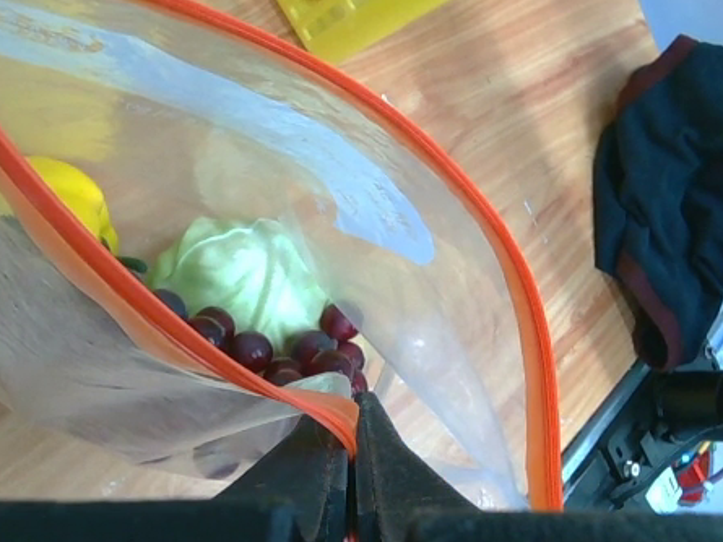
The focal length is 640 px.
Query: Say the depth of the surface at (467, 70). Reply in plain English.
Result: Approximately 50.1 centimeters.
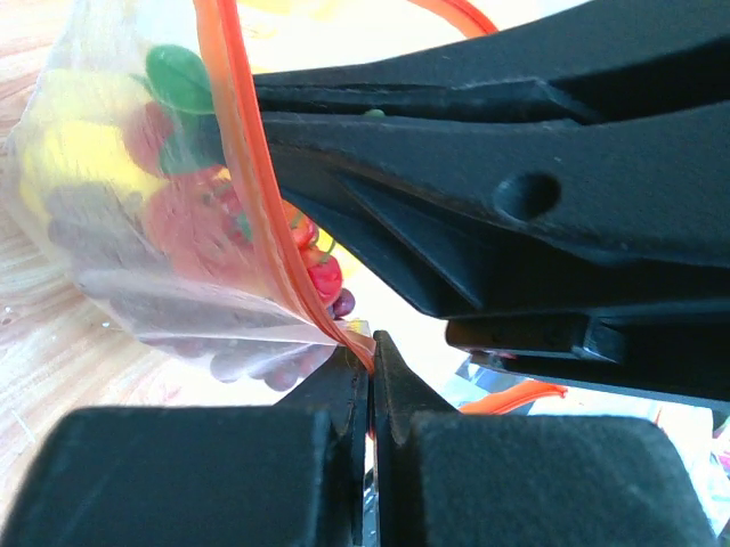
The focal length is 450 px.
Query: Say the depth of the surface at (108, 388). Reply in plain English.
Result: Approximately 28.6 centimeters.
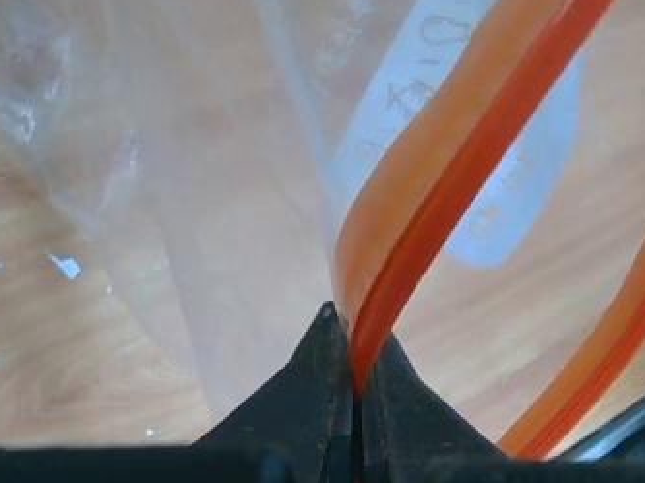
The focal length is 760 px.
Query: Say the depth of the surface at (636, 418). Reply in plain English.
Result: Approximately 51.1 centimeters.
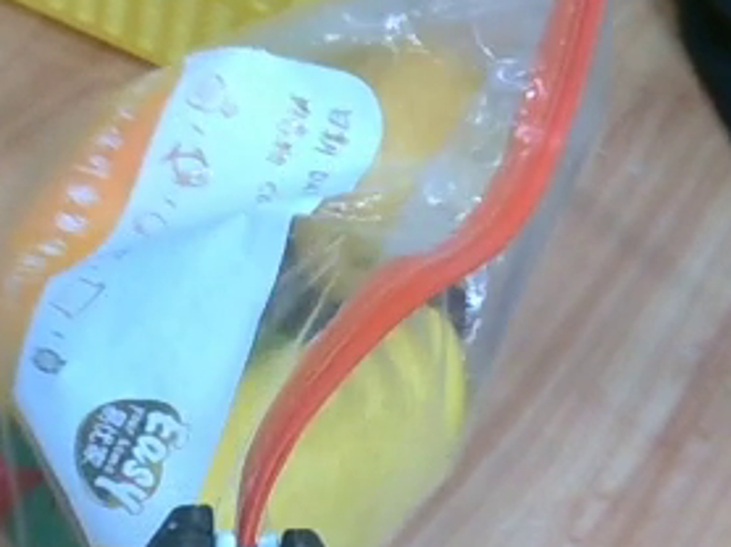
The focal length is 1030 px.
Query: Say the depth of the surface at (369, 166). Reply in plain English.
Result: Approximately 23.7 centimeters.
